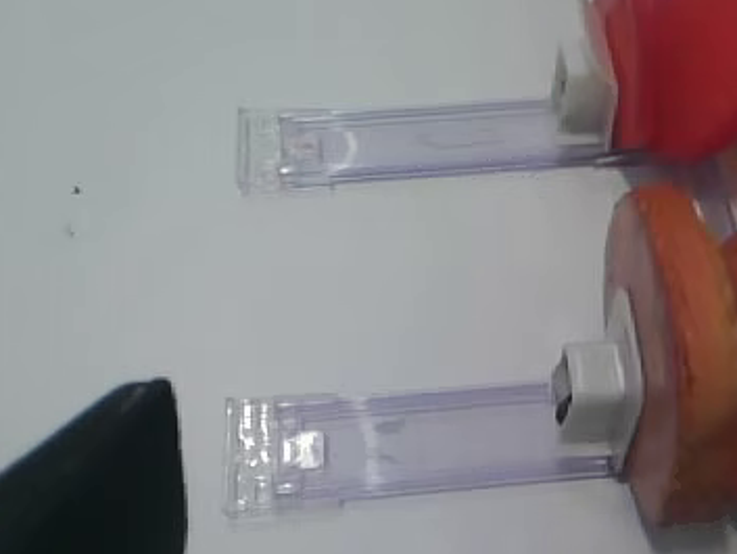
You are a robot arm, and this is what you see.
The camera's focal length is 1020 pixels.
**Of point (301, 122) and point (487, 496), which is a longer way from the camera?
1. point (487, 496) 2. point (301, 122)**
2

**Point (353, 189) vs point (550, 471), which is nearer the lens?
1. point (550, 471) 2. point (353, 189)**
1

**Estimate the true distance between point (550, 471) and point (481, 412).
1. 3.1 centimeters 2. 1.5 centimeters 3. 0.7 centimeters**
1

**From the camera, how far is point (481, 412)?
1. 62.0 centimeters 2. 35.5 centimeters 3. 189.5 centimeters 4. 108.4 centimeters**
2

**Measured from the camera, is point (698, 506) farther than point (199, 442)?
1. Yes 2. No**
2

